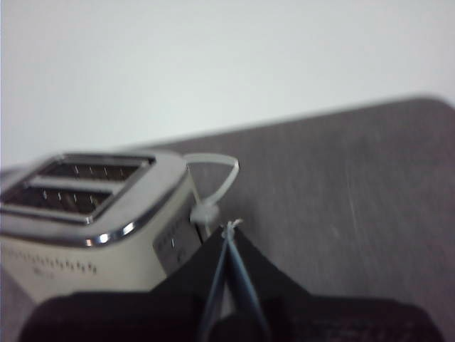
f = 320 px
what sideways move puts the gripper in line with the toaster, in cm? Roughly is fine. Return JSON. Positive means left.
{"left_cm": 13}

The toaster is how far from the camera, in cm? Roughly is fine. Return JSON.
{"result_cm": 29}

